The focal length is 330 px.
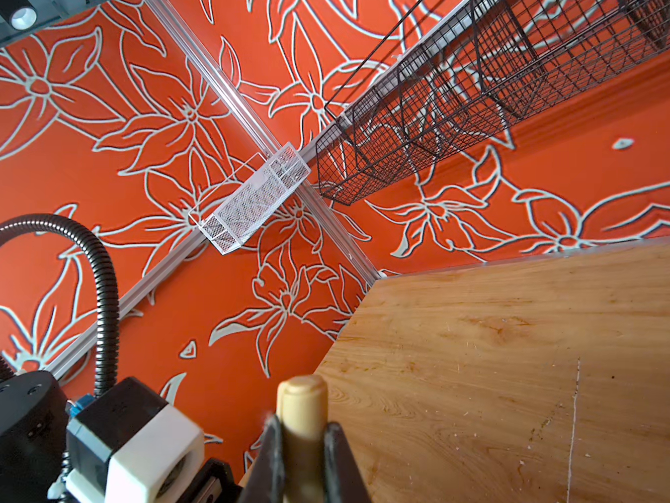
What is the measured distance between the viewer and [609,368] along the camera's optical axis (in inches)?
16.39

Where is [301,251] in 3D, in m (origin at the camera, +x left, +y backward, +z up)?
(0.097, -0.920, 0.001)

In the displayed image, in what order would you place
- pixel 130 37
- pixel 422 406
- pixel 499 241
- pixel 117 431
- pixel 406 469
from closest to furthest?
pixel 117 431 < pixel 406 469 < pixel 422 406 < pixel 499 241 < pixel 130 37

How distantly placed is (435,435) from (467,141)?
0.44m

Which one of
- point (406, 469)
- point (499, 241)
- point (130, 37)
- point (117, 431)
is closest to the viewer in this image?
point (117, 431)

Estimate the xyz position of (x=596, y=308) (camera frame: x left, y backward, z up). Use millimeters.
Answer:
(-346, -482, -72)

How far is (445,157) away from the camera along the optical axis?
0.65 meters

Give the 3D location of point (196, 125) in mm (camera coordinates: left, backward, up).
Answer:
(352, -811, 296)

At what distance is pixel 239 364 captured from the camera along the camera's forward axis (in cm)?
78.1

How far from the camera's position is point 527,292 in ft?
1.92

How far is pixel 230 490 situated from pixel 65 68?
2.829 ft

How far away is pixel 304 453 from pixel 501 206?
647 millimetres

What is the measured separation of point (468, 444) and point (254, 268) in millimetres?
573

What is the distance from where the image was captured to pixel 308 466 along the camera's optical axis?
8.6 cm

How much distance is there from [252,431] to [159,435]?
73.5cm

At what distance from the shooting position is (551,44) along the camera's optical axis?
0.44m

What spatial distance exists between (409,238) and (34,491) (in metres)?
0.77

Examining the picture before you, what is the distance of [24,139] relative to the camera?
611 millimetres

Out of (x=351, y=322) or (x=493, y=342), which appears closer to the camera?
(x=493, y=342)

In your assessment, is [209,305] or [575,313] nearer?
[575,313]

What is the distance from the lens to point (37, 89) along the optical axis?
634 millimetres

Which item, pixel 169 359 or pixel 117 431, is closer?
pixel 117 431

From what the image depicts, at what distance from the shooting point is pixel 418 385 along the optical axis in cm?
58.2
